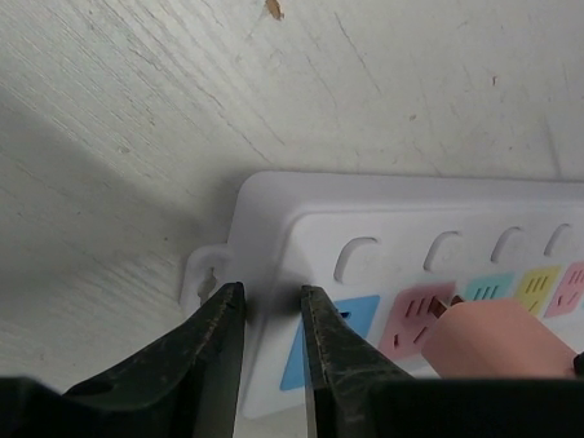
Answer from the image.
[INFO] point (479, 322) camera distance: 16cm.
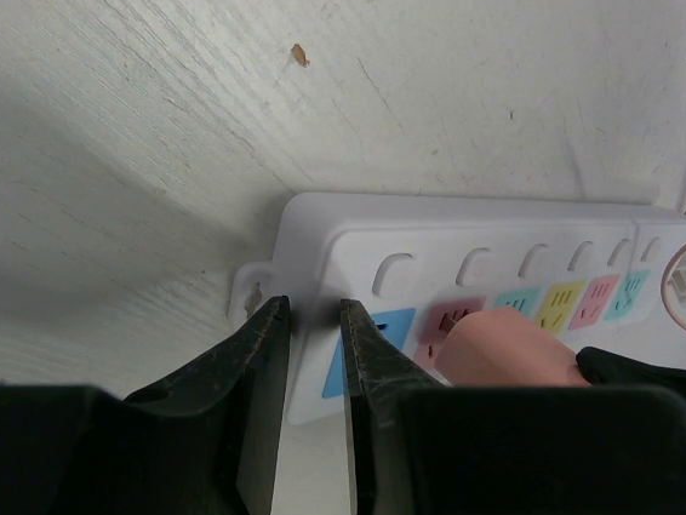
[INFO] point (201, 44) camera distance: 12cm.
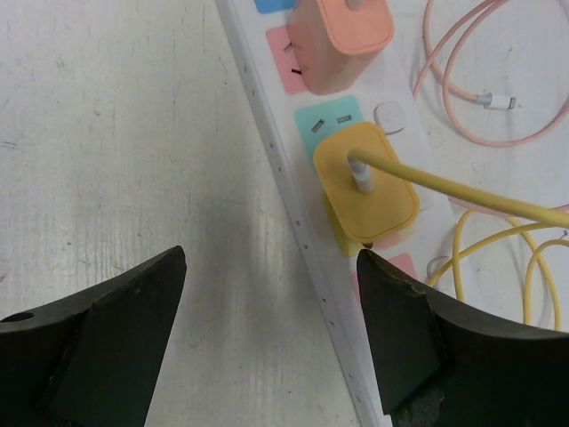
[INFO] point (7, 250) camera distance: 17cm.
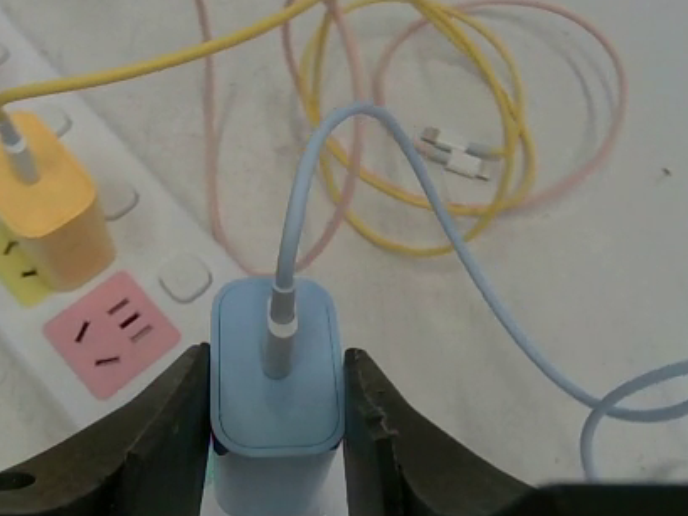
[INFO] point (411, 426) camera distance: 10cm.
